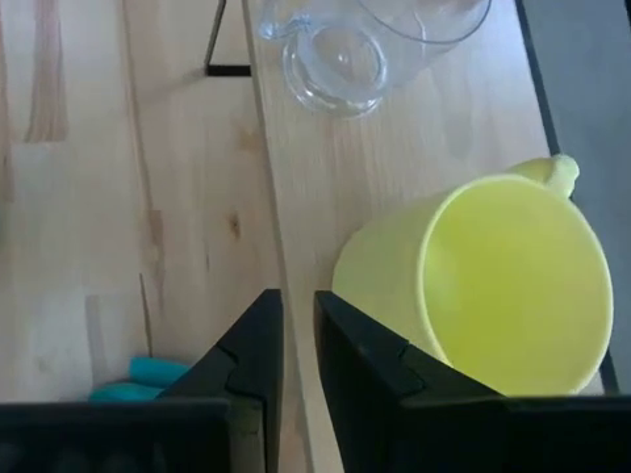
**Question:** From the camera's view, which side of the yellow mug at column 475, row 270, right or left, is nearer to the gripper?
**Answer:** left

**Question:** Swiping the yellow mug at column 475, row 270 away from the gripper: right or left, from the camera's view?
**Answer:** right

